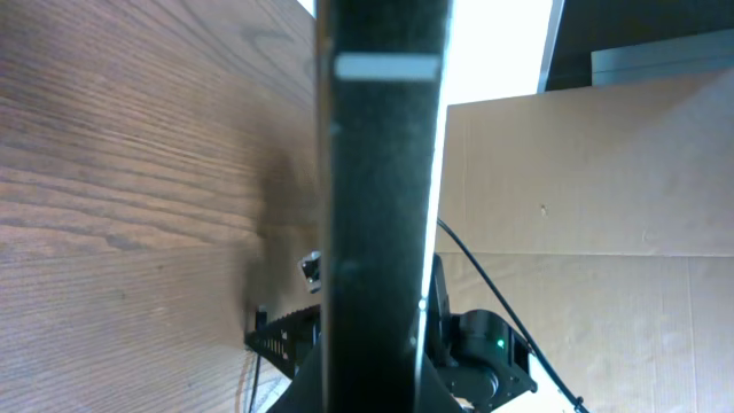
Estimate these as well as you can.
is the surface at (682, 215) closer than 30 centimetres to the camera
no
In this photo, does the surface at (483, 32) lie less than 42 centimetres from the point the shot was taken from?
no
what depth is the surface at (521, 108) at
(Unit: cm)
approx. 95.4 centimetres
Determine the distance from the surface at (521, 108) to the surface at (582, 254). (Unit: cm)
approx. 39.0 centimetres
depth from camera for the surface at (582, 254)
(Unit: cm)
approx. 87.9 centimetres
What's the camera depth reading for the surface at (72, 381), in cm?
approx. 25.6 centimetres
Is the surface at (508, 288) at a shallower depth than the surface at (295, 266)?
no
